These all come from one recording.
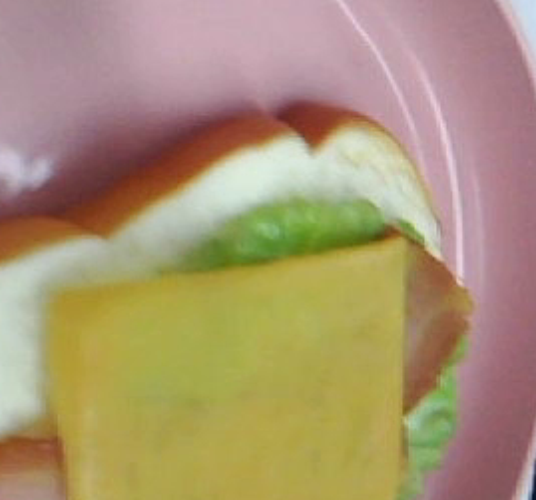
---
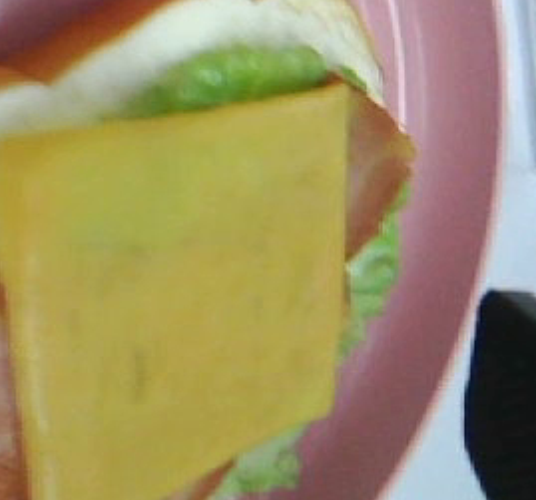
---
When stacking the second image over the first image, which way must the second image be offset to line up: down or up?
down
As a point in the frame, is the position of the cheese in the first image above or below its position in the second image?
below
